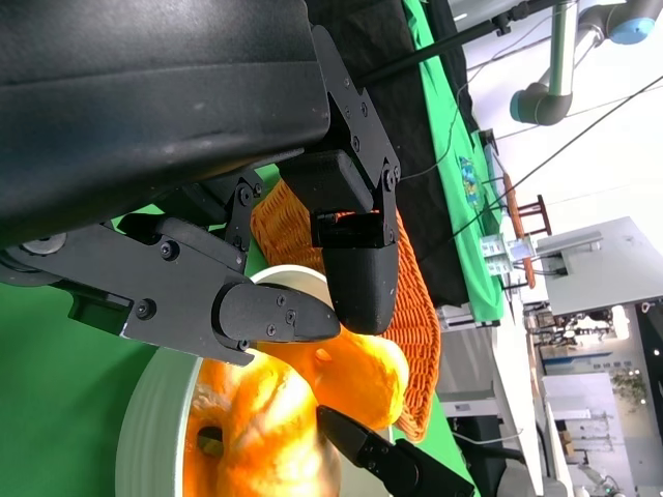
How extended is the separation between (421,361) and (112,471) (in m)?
0.335

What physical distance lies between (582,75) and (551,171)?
1.449ft

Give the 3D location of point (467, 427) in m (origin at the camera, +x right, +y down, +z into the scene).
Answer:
(0.526, 0.729, 1.654)

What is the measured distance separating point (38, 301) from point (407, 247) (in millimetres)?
373

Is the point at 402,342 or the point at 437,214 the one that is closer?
the point at 402,342

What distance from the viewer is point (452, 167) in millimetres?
934

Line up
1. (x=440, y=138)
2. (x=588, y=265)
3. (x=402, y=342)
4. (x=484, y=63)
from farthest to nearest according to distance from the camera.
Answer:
(x=484, y=63)
(x=588, y=265)
(x=440, y=138)
(x=402, y=342)

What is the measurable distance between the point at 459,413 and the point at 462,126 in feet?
2.919

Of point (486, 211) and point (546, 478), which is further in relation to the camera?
point (546, 478)

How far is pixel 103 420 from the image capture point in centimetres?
22.4

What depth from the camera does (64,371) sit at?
0.213 m

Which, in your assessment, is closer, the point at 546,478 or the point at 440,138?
the point at 440,138

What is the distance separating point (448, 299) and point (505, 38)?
3.746 feet

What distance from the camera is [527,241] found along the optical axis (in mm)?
987

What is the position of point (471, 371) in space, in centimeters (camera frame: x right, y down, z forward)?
(45.0, 41.4, 137.5)

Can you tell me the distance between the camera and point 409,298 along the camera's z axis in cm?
51.0

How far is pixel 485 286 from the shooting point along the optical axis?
3.337 ft

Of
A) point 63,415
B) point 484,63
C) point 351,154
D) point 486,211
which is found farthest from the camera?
point 484,63

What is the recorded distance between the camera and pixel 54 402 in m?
0.205

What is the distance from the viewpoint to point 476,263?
99.8 cm

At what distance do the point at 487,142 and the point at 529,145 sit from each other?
0.280 metres

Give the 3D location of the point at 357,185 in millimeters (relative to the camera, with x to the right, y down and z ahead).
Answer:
(6, -20, 132)

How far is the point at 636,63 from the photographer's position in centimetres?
155.4
